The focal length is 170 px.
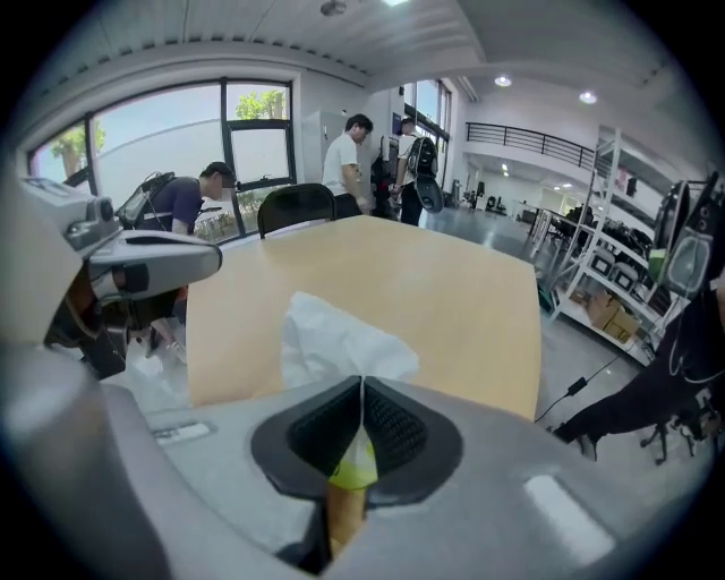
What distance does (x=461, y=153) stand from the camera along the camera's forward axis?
3.99 m

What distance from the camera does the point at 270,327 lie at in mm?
285

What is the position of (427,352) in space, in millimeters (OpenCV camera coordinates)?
(97, 93, 245)

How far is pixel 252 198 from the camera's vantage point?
185.4 cm

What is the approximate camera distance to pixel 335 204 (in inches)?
34.45

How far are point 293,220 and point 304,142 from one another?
1.82 meters

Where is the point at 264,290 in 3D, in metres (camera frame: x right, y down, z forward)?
(-0.240, -0.003, 0.381)

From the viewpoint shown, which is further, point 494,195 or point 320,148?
point 494,195

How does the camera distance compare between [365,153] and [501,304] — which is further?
[365,153]

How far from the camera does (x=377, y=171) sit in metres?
2.58

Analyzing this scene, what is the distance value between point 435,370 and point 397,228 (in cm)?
73.9

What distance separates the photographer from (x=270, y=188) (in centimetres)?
195.0

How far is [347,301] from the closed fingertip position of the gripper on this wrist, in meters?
0.25

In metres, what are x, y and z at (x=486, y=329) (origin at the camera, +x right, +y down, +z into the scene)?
(0.229, 0.069, 0.276)

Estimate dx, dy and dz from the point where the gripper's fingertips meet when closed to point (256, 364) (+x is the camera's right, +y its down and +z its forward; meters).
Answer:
(-0.155, 0.056, 0.117)

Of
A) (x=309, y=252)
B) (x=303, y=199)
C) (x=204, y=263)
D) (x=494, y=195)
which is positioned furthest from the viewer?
(x=494, y=195)

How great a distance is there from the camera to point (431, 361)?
0.757 feet

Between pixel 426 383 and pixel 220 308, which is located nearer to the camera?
pixel 426 383

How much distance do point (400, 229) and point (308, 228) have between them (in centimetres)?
45.2

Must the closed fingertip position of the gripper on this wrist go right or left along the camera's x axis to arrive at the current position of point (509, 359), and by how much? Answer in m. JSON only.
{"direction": "right", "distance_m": 0.243}

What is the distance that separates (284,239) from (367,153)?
7.151 ft

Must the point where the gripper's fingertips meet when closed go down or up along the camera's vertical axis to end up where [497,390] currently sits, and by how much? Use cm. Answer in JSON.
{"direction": "down", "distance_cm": 8.3}

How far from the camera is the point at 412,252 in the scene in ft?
1.85

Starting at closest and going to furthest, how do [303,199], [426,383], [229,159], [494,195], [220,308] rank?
[426,383]
[220,308]
[303,199]
[229,159]
[494,195]

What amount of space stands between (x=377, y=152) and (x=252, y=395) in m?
3.36

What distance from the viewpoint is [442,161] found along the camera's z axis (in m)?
4.28

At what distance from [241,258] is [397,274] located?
538 millimetres
